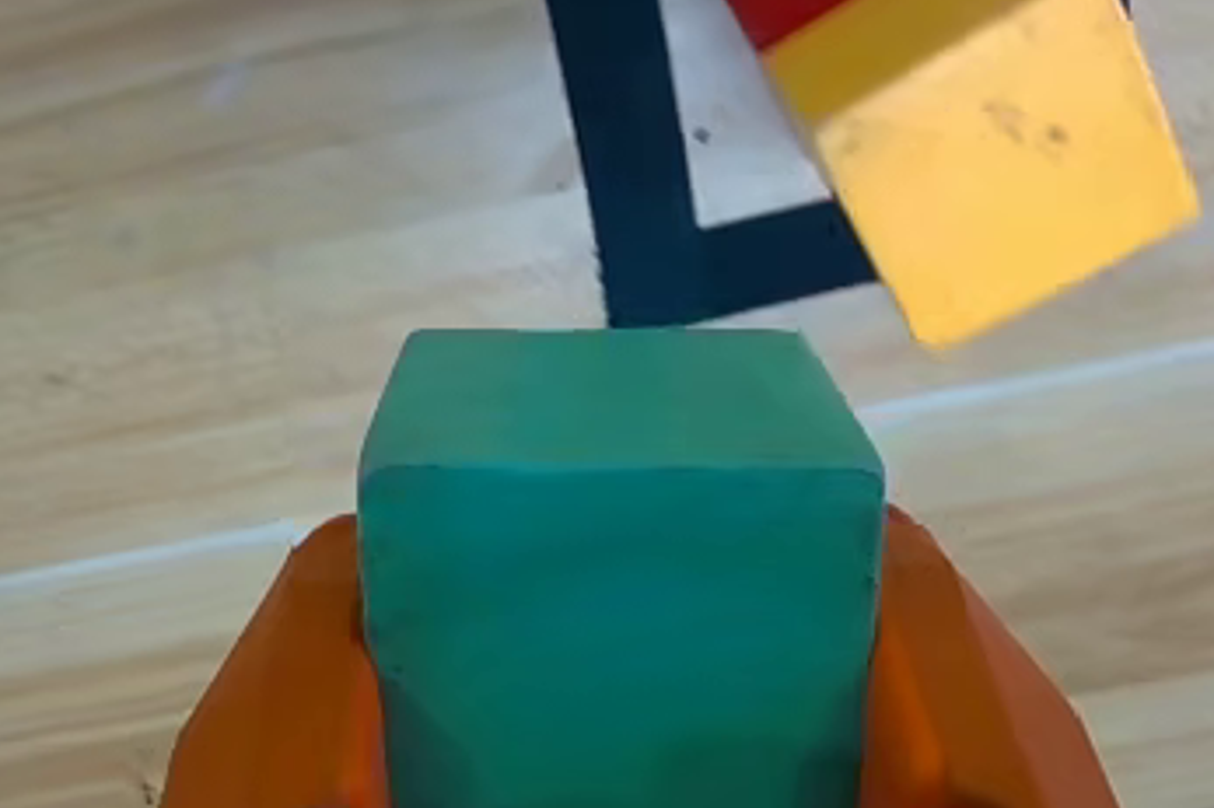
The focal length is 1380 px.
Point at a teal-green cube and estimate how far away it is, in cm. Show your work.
Location: (624, 522)
Edges: (365, 612), (876, 612)
Size in pixels = 876 − 365 = 511 px
Physical size ≈ 4.1 cm
Depth = focal length × physical size ÷ size in pixels = 1380 × 4.1 ÷ 511 = 11.1 cm
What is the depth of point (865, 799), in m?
0.115
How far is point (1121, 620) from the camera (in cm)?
31.9
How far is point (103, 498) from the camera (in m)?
0.297
